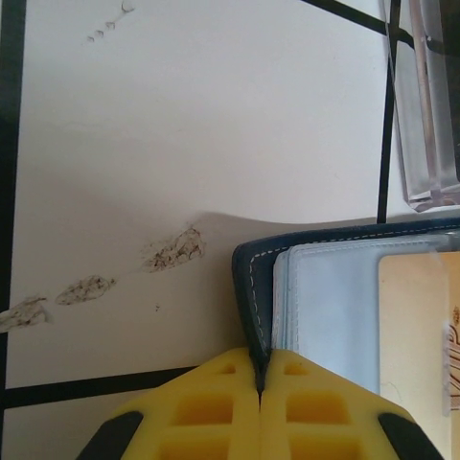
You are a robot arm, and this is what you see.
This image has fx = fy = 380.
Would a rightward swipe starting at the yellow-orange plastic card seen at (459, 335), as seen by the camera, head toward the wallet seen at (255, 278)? no
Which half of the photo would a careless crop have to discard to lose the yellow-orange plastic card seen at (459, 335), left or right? right
